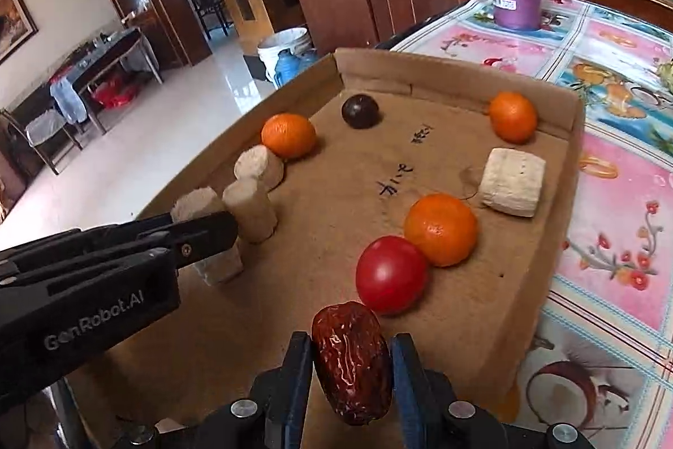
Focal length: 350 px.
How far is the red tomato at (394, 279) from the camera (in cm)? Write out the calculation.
True span ≈ 2.9 cm
Endpoints: (364, 249), (415, 300)
Span in pixels = √((415 - 364)² + (300 - 249)²) = 72 px
Depth = focal length × true span / span in pixels = 350 × 2.9 / 72 = 14.1 cm
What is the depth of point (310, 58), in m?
1.36
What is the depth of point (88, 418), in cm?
11.3
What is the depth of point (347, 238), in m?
0.18
